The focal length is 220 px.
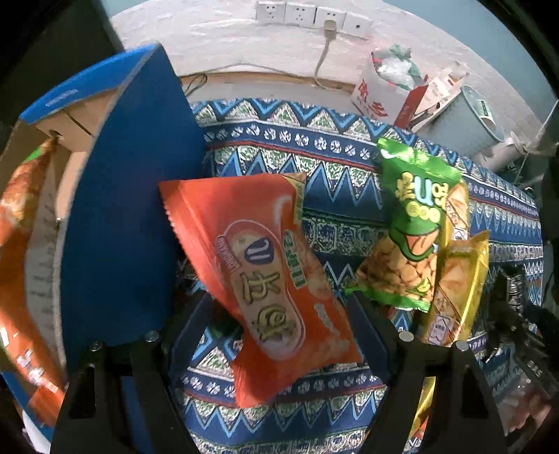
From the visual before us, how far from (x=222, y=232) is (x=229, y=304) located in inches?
1.42

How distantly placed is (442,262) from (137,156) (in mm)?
226

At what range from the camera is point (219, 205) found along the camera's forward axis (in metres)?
0.11

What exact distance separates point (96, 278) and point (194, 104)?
18.5cm

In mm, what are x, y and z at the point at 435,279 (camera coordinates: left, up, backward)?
(-137, -38, -148)

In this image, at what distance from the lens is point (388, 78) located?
0.39 m

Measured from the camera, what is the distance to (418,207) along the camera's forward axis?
0.12 m

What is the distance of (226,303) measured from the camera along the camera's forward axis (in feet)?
0.34

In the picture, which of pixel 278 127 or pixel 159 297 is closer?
pixel 159 297

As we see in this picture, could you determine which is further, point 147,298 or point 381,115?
point 381,115

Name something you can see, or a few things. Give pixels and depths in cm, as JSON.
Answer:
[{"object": "patterned tablecloth", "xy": [335, 163], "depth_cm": 17.5}, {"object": "green peanut bag", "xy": [408, 230], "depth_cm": 12.2}, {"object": "open blue cardboard box", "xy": [118, 223], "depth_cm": 7.5}, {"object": "orange snack bag", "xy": [265, 279], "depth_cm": 9.9}, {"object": "yellow bag", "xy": [458, 283], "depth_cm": 11.9}]

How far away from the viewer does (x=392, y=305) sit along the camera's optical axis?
0.15 m

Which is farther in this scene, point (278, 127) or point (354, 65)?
point (354, 65)

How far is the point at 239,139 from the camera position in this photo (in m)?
0.16

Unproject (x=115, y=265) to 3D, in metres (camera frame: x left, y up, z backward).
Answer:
(0.073, -0.014, -0.075)

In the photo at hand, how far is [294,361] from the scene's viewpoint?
9.5 cm

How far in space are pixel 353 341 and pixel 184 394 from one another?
0.14 metres

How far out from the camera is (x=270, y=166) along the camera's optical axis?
0.16 metres
